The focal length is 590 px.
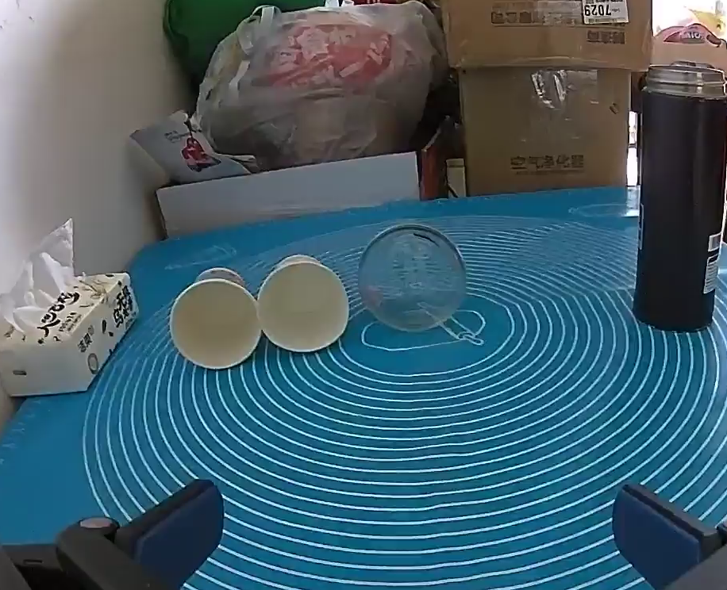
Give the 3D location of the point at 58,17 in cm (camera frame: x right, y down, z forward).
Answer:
(-33.7, -30.5, 53.3)

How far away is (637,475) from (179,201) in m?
0.658

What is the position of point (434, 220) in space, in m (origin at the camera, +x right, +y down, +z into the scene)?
(0.079, -0.084, 0.663)

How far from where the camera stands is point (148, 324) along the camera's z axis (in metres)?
0.518

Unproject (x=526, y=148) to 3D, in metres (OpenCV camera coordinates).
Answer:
(0.215, -0.200, 0.760)

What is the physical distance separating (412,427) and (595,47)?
1.724 ft

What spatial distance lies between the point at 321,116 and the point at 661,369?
547mm

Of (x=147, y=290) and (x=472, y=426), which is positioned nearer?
(x=472, y=426)

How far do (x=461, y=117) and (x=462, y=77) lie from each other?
6.0cm

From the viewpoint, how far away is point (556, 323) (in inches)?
16.64

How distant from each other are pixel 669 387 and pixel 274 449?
0.247m

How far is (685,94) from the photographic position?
1.056ft

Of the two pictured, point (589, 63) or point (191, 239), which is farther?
point (191, 239)

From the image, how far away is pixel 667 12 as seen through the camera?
0.751 m

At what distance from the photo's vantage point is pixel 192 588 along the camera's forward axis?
0.247 meters

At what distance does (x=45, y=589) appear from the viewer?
0.270 feet

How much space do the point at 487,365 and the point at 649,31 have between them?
49.8 centimetres

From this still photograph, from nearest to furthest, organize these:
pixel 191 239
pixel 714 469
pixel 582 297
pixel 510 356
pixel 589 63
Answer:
pixel 714 469
pixel 510 356
pixel 582 297
pixel 589 63
pixel 191 239

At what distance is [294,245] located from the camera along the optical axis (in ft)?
2.142

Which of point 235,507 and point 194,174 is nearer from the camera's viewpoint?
point 235,507

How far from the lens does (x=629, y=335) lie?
39.2 cm

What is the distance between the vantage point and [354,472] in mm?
311

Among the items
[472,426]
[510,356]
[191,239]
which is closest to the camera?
[472,426]
